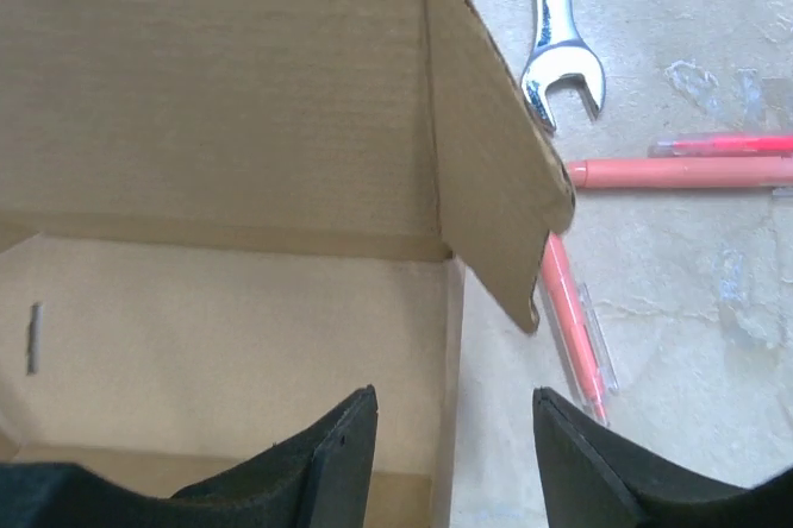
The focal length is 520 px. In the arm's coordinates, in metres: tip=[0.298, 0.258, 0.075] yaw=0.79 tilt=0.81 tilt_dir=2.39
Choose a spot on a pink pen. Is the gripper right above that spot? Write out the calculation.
Pink pen: pixel (555, 270)
Going straight down, the gripper lands at: (461, 356)
Error right in the image ≈ 0.037 m
Error up in the image ≈ 0.035 m
Image right, in the arm's axes = (cos(yaw), sin(yaw)) = (cos(0.79), sin(0.79)) = (0.704, 0.710)
Image up, in the arm's axes = (-sin(yaw), cos(yaw)) = (-0.710, 0.704)
Move = error right × image right + error up × image up = 0.037 × (0.704, 0.710) + 0.035 × (-0.710, 0.704) = (0.001, 0.051) m
New position = tip + move = (0.298, 0.258) + (0.001, 0.051) = (0.299, 0.309) m
Distance to move = √(0.001² + 0.051²) = 0.051 m
Lined up (within 0.02 m)? 0.051 ≥ 0.02, so no
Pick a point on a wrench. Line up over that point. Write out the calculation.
Wrench: pixel (562, 58)
Going straight down, the gripper lands at: (461, 356)
Error right in the image ≈ 0.039 m
Error up in the image ≈ 0.118 m
Image right, in the arm's axes = (cos(yaw), sin(yaw)) = (cos(0.79), sin(0.79)) = (0.704, 0.710)
Image up, in the arm's axes = (-sin(yaw), cos(yaw)) = (-0.710, 0.704)
Move = error right × image right + error up × image up = 0.039 × (0.704, 0.710) + 0.118 × (-0.710, 0.704) = (-0.056, 0.111) m
New position = tip + move = (0.298, 0.258) + (-0.056, 0.111) = (0.242, 0.369) m
Distance to move = √((-0.056)² + 0.111²) = 0.124 m
Already lined up (within 0.02 m)? 0.124 ≥ 0.02, so no
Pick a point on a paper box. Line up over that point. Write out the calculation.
Paper box: pixel (232, 163)
Going straight down, the gripper lands at: (461, 356)
Error right in the image ≈ -0.060 m
Error up in the image ≈ 0.062 m
Image right, in the arm's axes = (cos(yaw), sin(yaw)) = (cos(0.79), sin(0.79)) = (0.704, 0.710)
Image up, in the arm's axes = (-sin(yaw), cos(yaw)) = (-0.710, 0.704)
Move = error right × image right + error up × image up = -0.060 × (0.704, 0.710) + 0.062 × (-0.710, 0.704) = (-0.086, 0.001) m
New position = tip + move = (0.298, 0.258) + (-0.086, 0.001) = (0.212, 0.259) m
Distance to move = √((-0.086)² + 0.001²) = 0.086 m
Already lined up (within 0.02 m)? 0.086 ≥ 0.02, so no
